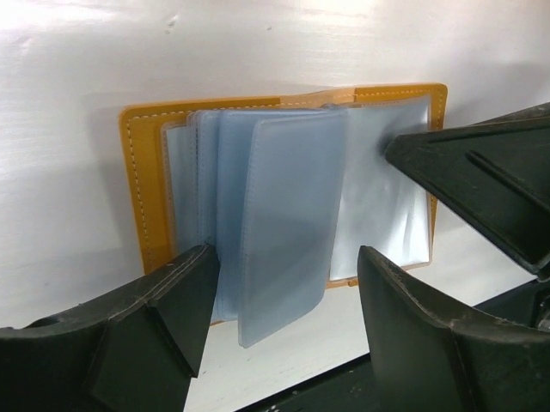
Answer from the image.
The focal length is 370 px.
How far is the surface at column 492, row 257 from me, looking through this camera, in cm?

Looks like 26.9 cm.

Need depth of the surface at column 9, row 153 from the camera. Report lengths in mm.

The camera is 121 mm from the surface at column 9, row 153.

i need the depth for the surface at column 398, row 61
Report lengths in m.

Somewhere near 0.170 m.

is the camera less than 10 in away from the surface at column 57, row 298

yep

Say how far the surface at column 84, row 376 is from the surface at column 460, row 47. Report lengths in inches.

About 8.0 in apart.

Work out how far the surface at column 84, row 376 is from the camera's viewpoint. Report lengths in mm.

62 mm or so.

